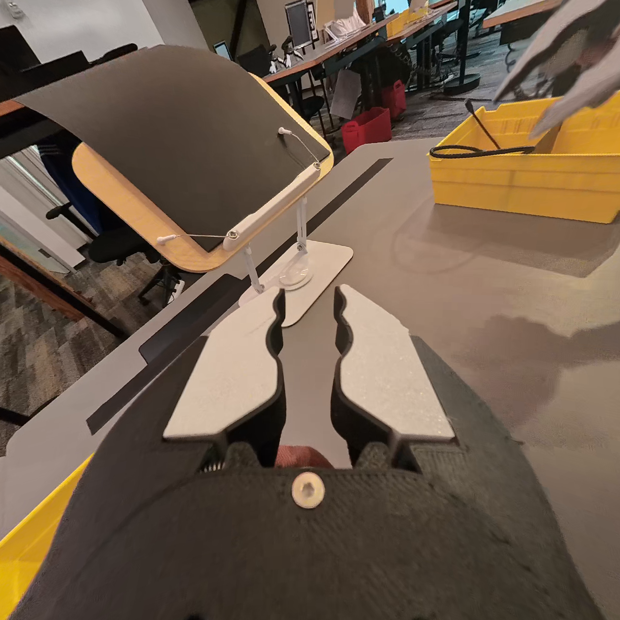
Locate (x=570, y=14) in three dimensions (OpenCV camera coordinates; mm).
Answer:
(227, -258, 227)

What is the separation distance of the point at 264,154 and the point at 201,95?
0.467ft

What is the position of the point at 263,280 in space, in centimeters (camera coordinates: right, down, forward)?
(-9.9, -6.3, 56.2)

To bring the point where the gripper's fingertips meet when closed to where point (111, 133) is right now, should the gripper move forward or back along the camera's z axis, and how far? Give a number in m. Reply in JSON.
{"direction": "forward", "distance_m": 0.216}

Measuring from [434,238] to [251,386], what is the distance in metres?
0.501

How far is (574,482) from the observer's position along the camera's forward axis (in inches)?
8.78

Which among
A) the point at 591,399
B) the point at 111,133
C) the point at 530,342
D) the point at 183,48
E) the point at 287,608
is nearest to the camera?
the point at 287,608

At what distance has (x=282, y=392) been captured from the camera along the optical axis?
0.240ft

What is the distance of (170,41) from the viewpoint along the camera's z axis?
3938 mm

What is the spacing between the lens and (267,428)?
71 millimetres

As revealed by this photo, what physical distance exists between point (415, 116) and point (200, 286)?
11.433ft

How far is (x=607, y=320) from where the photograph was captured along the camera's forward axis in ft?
0.974

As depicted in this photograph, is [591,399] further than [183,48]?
No

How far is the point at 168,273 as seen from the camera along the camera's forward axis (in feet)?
6.240

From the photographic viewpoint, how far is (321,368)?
1.245 ft

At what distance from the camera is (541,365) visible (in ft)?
0.950

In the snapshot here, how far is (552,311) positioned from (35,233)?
13.772 feet

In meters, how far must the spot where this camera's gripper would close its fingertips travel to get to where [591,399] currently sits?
0.315

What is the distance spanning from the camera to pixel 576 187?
14.66 inches

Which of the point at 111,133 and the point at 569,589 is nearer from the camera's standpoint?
the point at 569,589

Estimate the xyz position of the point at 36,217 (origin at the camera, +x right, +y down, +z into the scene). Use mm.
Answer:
(-2962, -999, 2819)

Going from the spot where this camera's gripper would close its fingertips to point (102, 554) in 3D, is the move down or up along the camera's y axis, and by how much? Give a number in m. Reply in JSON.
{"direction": "down", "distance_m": 0.049}

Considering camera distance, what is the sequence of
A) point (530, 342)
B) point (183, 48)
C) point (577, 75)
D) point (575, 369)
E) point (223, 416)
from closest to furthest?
point (223, 416)
point (575, 369)
point (530, 342)
point (183, 48)
point (577, 75)

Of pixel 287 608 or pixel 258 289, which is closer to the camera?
pixel 287 608

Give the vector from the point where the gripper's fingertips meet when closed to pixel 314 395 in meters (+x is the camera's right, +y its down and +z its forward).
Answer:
(0.006, 0.127, 0.212)

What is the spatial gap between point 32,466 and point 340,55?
2.948 m
